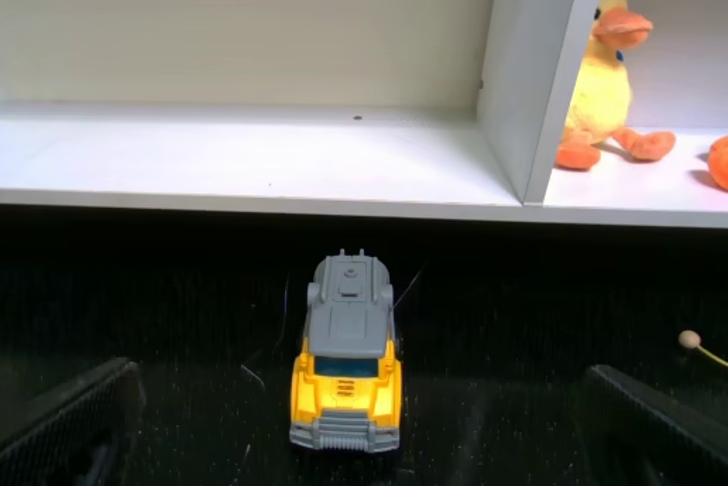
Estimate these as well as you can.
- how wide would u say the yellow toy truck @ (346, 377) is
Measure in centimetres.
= 5.0
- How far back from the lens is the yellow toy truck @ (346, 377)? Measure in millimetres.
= 231
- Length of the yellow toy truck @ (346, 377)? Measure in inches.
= 4.3
